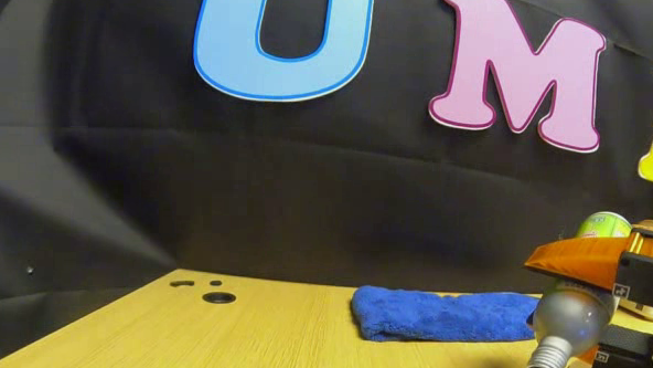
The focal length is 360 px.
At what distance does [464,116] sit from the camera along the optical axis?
0.549 meters

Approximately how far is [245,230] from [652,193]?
896 millimetres

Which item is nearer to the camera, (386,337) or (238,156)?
(386,337)

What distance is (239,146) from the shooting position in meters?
0.565

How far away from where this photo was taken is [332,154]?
566 mm

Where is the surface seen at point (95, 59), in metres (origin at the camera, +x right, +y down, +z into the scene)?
(-0.432, -0.281, 0.511)

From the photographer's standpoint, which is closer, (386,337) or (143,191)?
(386,337)

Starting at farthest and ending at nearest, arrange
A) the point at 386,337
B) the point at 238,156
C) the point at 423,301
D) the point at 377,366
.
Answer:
the point at 238,156 → the point at 423,301 → the point at 386,337 → the point at 377,366

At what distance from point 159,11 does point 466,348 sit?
30.49 inches

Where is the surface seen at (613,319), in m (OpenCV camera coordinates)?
(0.538, 0.268, 0.440)

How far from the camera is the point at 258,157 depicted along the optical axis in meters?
0.569

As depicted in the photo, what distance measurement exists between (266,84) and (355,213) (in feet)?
0.930

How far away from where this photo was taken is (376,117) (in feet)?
1.819

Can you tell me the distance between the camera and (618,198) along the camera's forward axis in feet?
1.821

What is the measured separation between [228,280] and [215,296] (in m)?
0.095

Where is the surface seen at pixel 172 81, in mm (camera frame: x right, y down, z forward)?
(-260, -203, 530)

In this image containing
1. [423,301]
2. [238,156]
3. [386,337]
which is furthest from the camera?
[238,156]

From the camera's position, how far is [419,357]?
351 millimetres

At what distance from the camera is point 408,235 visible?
1.933ft

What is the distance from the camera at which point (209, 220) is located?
0.594 m

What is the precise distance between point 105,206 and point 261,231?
1.028 ft

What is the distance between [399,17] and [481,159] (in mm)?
313

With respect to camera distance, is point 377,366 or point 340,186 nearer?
point 377,366
